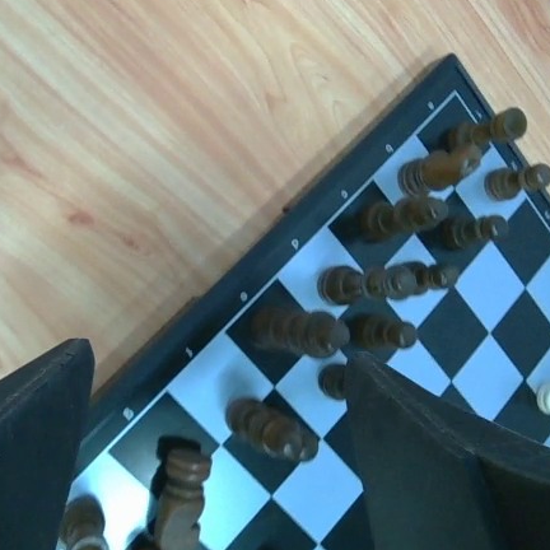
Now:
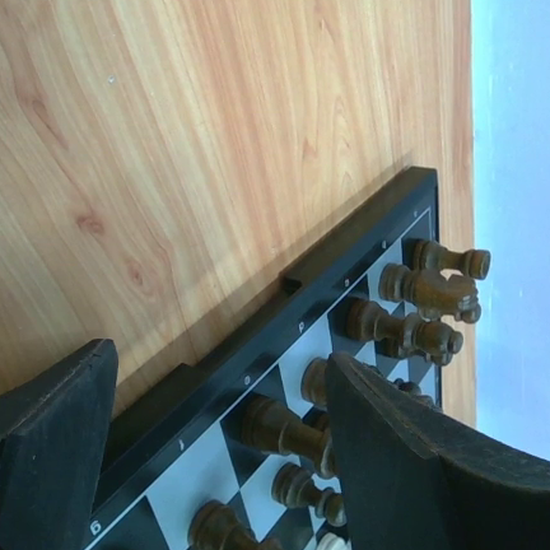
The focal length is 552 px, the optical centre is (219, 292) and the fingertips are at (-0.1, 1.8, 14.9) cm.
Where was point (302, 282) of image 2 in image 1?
[289, 209]
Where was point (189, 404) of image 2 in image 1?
[182, 326]
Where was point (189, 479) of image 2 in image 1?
[208, 379]
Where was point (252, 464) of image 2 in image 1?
[281, 365]
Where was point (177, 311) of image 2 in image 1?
[179, 260]
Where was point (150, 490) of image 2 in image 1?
[170, 387]
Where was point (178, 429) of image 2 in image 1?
[182, 341]
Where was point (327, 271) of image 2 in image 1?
[316, 192]
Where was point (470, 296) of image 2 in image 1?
[469, 160]
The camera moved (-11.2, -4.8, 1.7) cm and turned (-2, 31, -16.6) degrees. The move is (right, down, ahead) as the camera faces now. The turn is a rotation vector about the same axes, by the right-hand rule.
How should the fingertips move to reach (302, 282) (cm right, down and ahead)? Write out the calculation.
In image 1: (289, 209)
Lens distortion: small
Without the rotation = (289, 209) rotated by (2, -31, 16.6) degrees = (7, 162)
Shift in x = 7 − 302 = -295 px
Pixels from centre = 7 − 219 = -212 px
Depth = (focal length × move right − pixels from centre × move ahead) / shift = (552 × (-11.2) − (-212) × 1.7) / (-295) = (-6182.4 − (-360.4)) / (-295) = -5822 / (-295) = 19.7 cm
Right of the camera = (x − centre x) × depth / focal length = (302 − 219) × 19.7 / 552 = 3.0 cm
Down from the camera = (y − centre y) × depth / focal length = (282 − 292) × 19.7 / 552 = -0.4 cm
From the fingertips = (right, down, depth) − fingertips = (3.0, -0.4, 19.7) − (-0.1, 1.8, 14.9) = (3.1, -2.2, 4.8) cm
Would closing now pinch that exact spot? no
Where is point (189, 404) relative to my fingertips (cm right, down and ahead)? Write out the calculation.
In image 1: (182, 326)
Lens distortion: small
Without the rotation = (182, 326) rotated by (2, -31, 16.6) degrees = (-168, 247)
Shift in x = -168 − 189 = -357 px
Pixels from centre = -168 − 219 = -387 px
Depth = (focal length × move right − pixels from centre × move ahead) / shift = (552 × (-11.2) − (-387) × 1.7) / (-357) = (-6182.4 − (-657.9)) / (-357) = -5524.5 / (-357) = 15.5 cm
Right of the camera = (x − centre x) × depth / focal length = (189 − 219) × 15.5 / 552 = -0.8 cm
Down from the camera = (y − centre y) × depth / focal length = (404 − 292) × 15.5 / 552 = 3.1 cm
From the fingertips = (right, down, depth) − fingertips = (-0.8, 3.1, 15.5) − (-0.1, 1.8, 14.9) = (-0.7, 1.3, 0.6) cm
Would closing now pinch that exact spot? maybe
